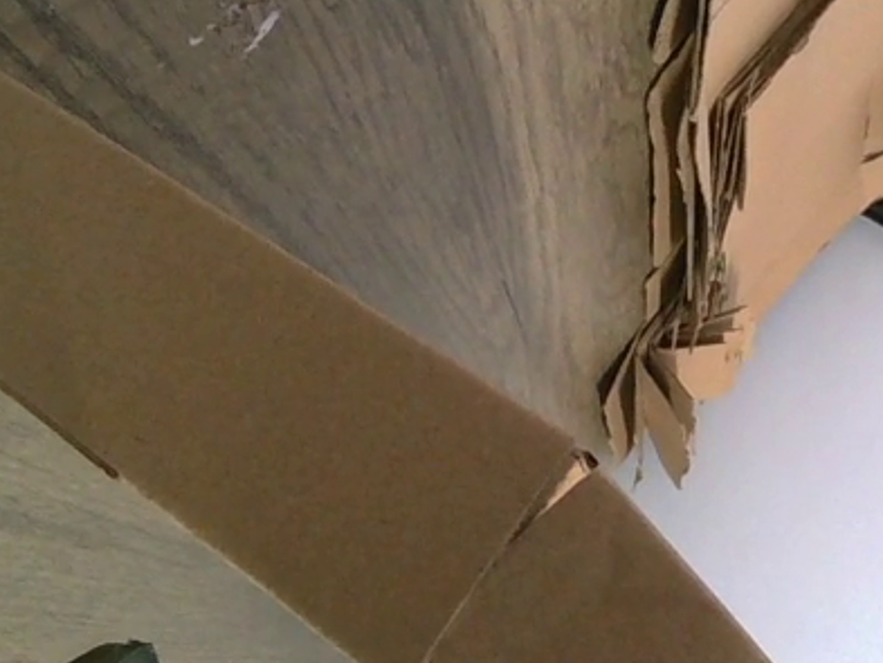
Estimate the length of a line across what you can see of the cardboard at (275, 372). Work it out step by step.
Real size ≈ 2.9 cm
Endpoints: (171, 512), (338, 289)
Apparent size = √((338 − 171)² + (512 − 289)²) = 279 px
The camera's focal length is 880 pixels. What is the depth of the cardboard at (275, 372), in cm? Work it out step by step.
Distance = focal length × real size ÷ apparent size = 880 × 2.9 ÷ 279 = 9.1 cm
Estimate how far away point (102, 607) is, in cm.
27.0
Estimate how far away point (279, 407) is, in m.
0.094
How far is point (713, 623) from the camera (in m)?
0.086
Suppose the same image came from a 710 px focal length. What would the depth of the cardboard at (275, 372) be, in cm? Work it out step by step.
Distance = focal length × real size ÷ apparent size = 710 × 2.9 ÷ 279 = 7.4 cm
